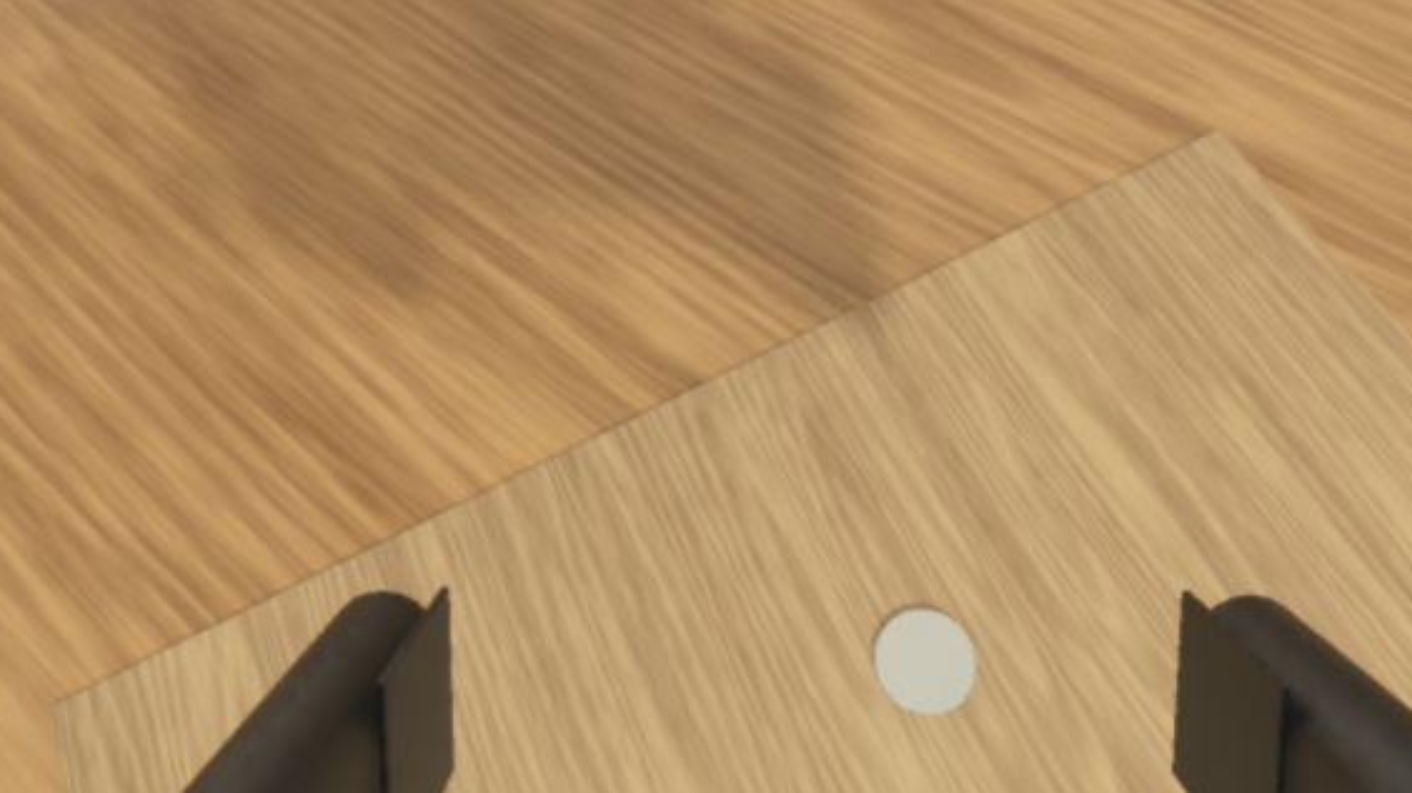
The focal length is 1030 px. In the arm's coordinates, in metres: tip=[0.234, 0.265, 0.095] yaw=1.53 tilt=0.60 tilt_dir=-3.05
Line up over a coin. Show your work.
Coin: at (925, 661)
Spot straight below the gripper: (824, 739)
Gap right in the picture ≈ 0.022 m
Gap up in the picture ≈ 0.016 m
Picture right, in the arm's axes = (cos(yaw), sin(yaw)) = (cos(1.53), sin(1.53)) = (0.041, 0.999)
Picture up, in the arm's axes = (-sin(yaw), cos(yaw)) = (-0.999, 0.041)
Move = gap right × picture right + gap up × picture up = 0.022 × (0.041, 0.999) + 0.016 × (-0.999, 0.041) = (-0.015, 0.023) m
New position = tip + move = (0.234, 0.265) + (-0.015, 0.023) = (0.219, 0.288) m
Length of the move = √((-0.015)² + 0.023²) = 0.027 m
Already lined up (within 0.02 m)? 0.027 ≥ 0.02, so no
